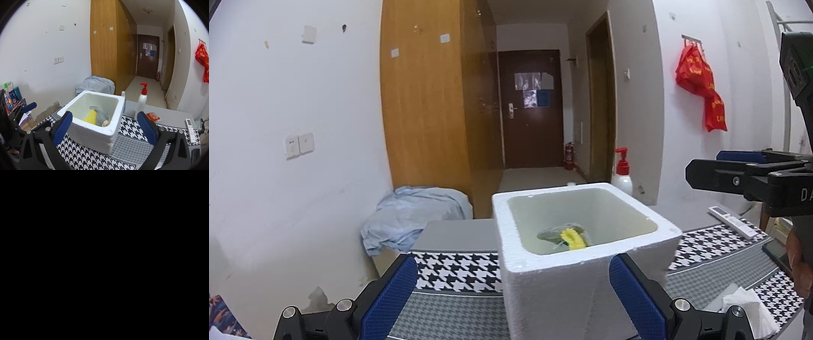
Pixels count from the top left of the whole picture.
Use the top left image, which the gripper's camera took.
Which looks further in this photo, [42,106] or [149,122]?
[42,106]

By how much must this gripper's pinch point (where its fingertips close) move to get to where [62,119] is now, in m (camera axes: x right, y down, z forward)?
(-0.054, 0.001, -0.045)

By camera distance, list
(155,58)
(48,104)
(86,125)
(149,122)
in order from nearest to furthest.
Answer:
(149,122) < (86,125) < (48,104) < (155,58)

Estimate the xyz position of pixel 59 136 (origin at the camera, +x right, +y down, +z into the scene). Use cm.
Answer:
(-4.9, 5.2, 6.7)

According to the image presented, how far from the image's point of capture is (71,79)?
1.292 meters

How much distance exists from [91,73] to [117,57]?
700 millimetres

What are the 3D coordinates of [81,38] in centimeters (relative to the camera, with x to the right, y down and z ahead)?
(-42.6, -94.2, 123.0)

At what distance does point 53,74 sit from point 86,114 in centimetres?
98.1

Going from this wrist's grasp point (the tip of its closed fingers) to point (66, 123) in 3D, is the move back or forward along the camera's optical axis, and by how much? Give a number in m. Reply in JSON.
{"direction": "back", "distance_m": 0.041}

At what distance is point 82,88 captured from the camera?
1.343 m

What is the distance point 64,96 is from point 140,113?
135.4 centimetres

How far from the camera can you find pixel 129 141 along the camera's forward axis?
27.4 cm

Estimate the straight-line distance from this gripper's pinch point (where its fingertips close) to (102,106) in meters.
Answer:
0.202

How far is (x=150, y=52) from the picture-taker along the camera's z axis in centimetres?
287.2

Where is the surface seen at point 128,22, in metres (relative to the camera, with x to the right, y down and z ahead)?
(0.656, -1.827, 1.571)

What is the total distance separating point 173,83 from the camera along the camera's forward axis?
4.402 ft

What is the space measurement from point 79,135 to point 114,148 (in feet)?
0.490

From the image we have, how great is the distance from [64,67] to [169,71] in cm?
282.9

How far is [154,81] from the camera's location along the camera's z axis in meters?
3.051

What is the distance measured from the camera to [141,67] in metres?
3.373

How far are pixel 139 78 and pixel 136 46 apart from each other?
143.0 centimetres

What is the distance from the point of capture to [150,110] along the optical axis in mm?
435

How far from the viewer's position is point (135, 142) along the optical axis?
262 mm

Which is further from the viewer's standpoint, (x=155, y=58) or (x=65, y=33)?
(x=155, y=58)

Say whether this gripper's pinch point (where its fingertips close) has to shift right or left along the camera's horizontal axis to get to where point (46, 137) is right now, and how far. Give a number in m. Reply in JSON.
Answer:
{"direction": "left", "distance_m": 0.056}

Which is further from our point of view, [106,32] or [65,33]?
[106,32]

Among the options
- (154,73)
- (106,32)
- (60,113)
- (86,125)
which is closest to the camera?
(86,125)
